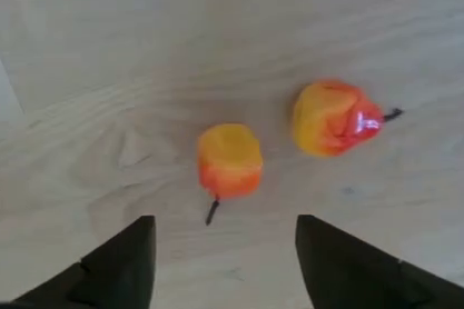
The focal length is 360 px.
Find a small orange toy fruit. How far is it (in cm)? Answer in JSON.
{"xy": [337, 118], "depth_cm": 13.9}
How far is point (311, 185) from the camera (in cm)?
17.7
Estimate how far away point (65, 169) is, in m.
0.182
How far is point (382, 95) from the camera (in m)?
0.160
